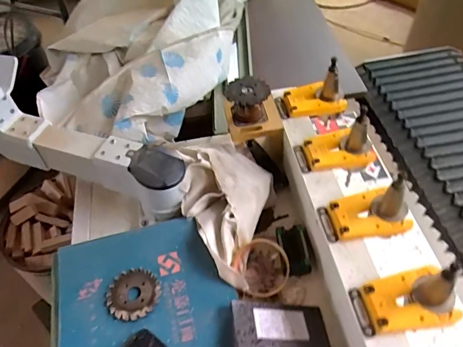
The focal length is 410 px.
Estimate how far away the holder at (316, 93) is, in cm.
71.2
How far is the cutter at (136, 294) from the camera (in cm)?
58.9
